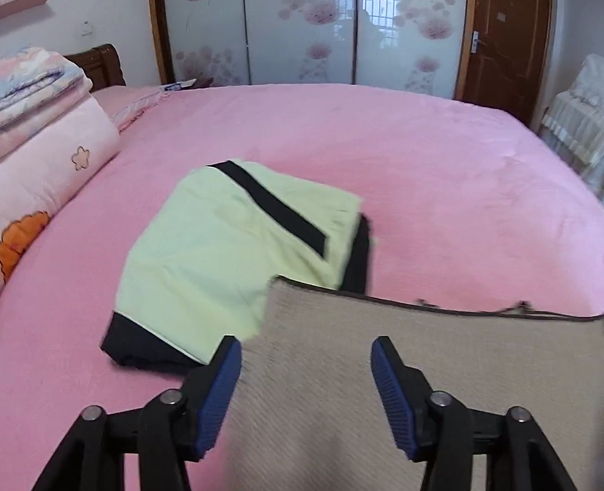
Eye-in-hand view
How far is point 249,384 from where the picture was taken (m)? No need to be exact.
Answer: 0.22
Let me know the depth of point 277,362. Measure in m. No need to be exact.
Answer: 0.22
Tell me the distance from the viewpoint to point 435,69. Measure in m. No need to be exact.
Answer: 1.48
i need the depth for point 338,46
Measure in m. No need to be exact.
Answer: 1.51
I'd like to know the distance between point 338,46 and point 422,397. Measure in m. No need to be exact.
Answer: 1.98
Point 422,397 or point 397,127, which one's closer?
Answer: point 422,397
